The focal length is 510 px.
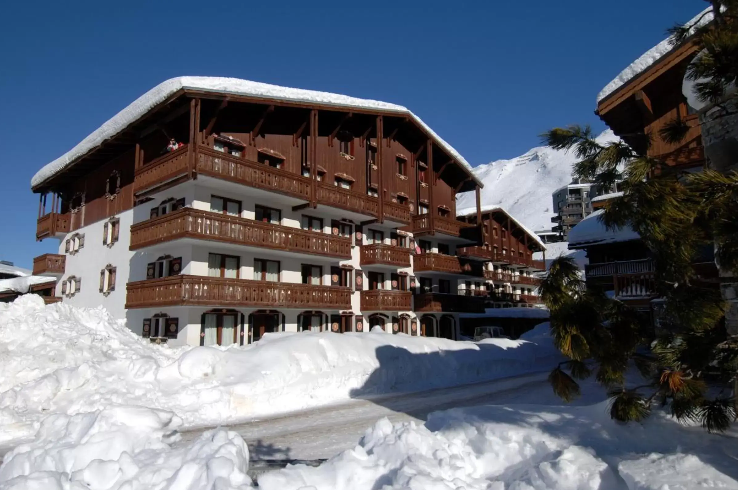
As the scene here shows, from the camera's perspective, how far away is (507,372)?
25.2 metres

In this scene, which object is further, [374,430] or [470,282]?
[470,282]

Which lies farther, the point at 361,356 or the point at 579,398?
the point at 361,356

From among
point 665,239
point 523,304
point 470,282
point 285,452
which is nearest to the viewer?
point 665,239

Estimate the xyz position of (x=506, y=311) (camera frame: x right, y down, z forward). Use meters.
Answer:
(12.51, 6.05, 46.11)

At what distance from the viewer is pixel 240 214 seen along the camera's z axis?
25.5m

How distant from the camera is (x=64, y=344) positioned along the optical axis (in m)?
16.9

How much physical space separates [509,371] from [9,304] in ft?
73.1

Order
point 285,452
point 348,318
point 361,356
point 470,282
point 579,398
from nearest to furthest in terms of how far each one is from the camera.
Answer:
point 285,452 < point 579,398 < point 361,356 < point 348,318 < point 470,282

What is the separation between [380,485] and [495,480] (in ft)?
5.64

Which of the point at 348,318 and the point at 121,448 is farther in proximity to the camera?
the point at 348,318

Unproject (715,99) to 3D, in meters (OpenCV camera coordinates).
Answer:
(4.54, -1.90, 6.66)

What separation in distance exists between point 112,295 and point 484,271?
103 ft

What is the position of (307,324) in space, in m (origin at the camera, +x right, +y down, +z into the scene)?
(-3.40, 4.38, 27.86)

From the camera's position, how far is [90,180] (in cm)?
3171

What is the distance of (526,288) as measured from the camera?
56556 mm

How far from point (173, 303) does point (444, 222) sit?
69.5 ft

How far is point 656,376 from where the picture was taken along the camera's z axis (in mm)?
7135

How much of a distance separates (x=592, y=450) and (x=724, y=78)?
501 centimetres

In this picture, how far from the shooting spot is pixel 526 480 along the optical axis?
21.5 ft

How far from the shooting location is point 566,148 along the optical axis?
765cm

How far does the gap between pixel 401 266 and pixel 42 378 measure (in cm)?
2181

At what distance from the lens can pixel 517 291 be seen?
55.8m
